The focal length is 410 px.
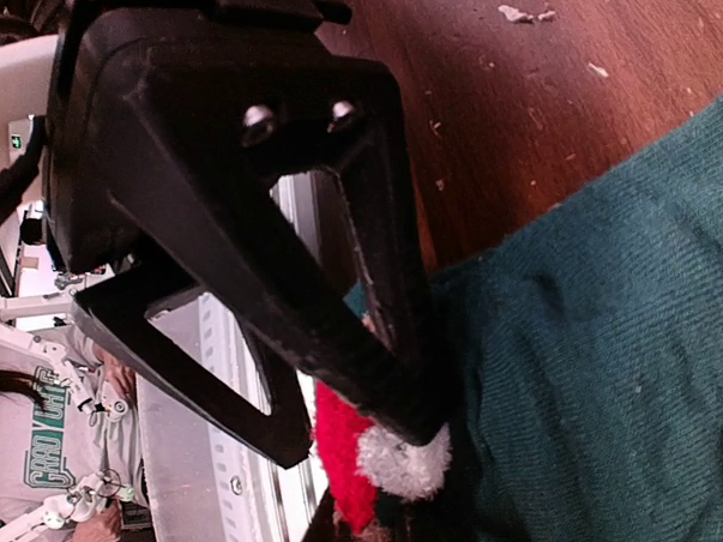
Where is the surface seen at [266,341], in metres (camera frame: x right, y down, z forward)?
(-0.015, 0.011, 0.063)

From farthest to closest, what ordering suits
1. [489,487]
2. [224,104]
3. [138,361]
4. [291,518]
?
[291,518]
[138,361]
[489,487]
[224,104]

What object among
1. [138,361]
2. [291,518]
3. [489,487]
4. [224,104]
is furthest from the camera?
[291,518]

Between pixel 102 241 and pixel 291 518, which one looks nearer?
pixel 102 241

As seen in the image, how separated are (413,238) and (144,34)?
5.9 centimetres

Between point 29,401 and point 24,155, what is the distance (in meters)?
0.894

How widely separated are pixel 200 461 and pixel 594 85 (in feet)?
0.929

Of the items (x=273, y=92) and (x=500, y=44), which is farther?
(x=500, y=44)

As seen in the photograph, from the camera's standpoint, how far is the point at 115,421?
0.755m

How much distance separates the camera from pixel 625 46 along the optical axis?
0.059m

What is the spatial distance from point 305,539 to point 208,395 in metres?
0.049

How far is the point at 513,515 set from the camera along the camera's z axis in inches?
2.57

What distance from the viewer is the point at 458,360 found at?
0.081 m

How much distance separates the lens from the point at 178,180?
0.156 ft

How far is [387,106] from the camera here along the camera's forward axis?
77mm

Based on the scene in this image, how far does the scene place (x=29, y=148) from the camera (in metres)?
0.070

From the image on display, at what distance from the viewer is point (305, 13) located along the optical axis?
0.221ft

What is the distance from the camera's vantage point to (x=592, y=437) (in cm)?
5.5

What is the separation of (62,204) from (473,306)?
8.7 cm

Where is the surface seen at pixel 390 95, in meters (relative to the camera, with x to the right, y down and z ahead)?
(0.006, -0.036, 0.078)

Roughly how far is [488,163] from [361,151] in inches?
1.15

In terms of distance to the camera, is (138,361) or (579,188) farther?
(138,361)

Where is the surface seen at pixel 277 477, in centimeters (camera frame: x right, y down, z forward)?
(-3.6, 8.8, 15.6)
